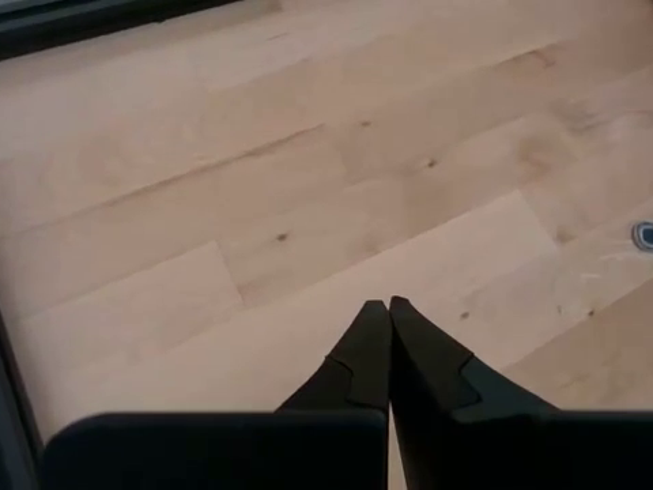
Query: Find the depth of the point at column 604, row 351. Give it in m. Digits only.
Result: 0.263
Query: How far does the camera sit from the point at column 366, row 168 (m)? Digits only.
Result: 0.284
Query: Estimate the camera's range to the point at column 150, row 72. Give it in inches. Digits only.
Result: 11.3
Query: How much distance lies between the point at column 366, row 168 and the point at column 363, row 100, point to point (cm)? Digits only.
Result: 5.2
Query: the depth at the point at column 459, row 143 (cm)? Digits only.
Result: 30.0
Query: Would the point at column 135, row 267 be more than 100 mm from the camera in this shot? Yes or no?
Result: yes
